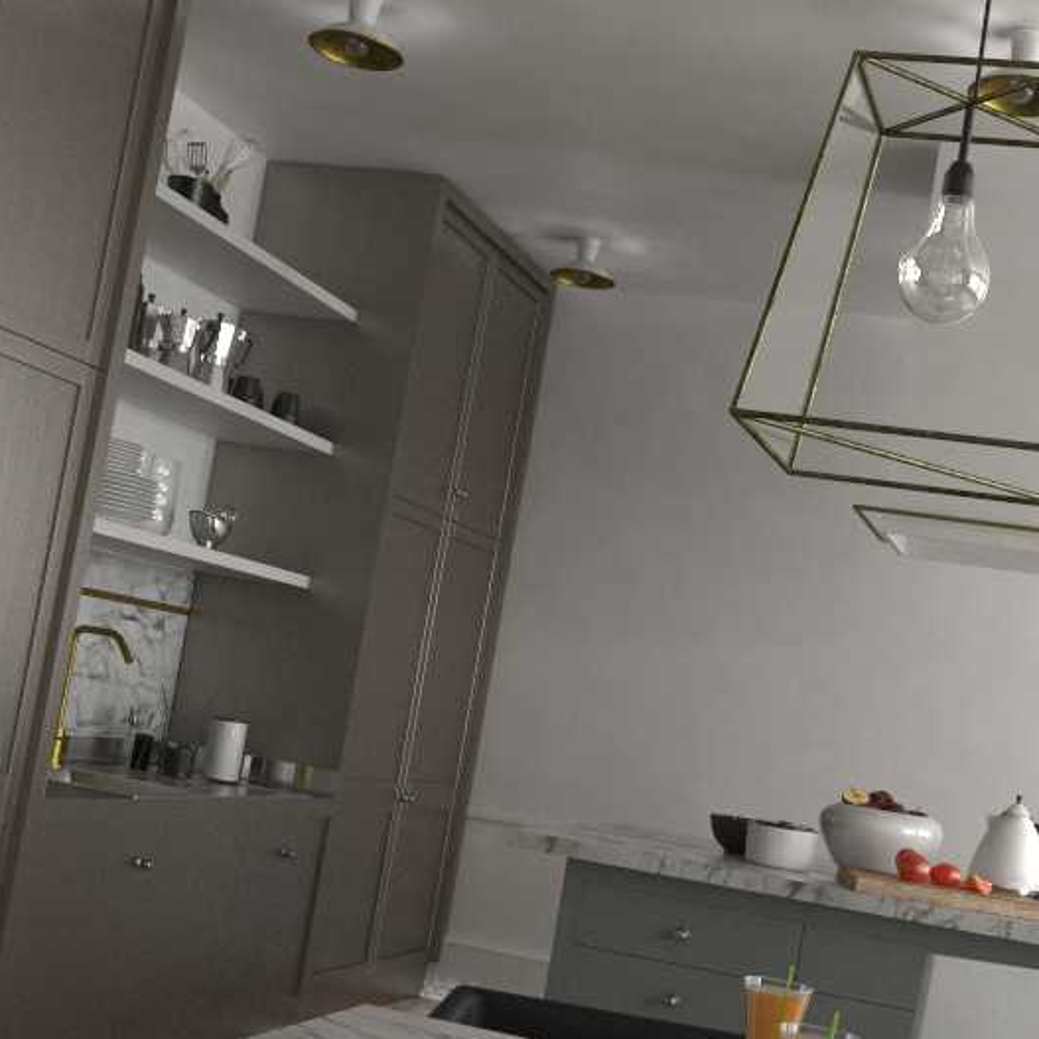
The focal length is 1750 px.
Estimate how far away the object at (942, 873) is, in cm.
356.9
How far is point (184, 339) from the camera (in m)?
4.050
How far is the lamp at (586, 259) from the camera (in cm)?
521.7
